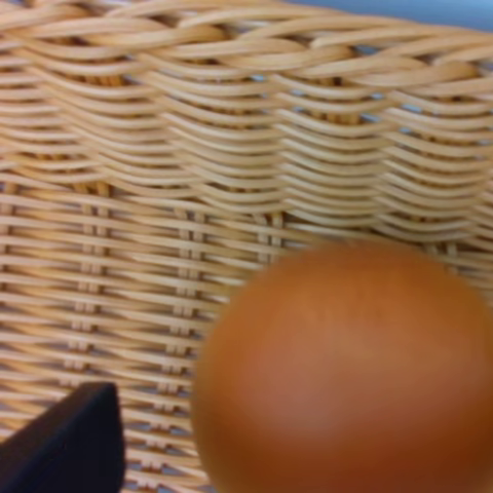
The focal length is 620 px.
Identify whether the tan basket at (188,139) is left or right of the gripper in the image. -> Left
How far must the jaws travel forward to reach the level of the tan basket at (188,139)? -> 48 millimetres
